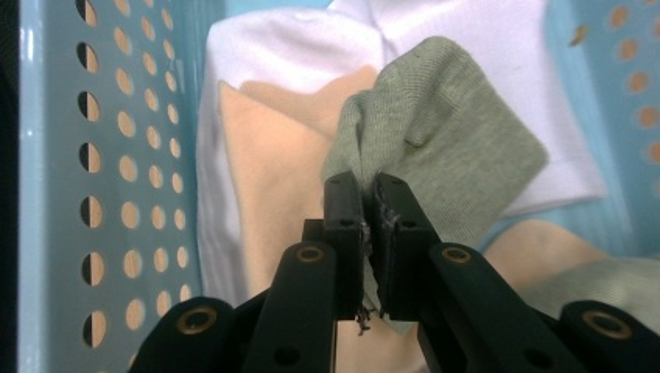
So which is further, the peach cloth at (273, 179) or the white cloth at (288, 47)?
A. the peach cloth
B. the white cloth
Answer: B
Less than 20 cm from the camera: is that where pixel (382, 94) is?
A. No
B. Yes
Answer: B
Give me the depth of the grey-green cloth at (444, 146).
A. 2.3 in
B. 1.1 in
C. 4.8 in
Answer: C
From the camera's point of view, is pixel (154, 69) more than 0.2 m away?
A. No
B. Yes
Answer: A
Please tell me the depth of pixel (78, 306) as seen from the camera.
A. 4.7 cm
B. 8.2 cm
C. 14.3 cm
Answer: B
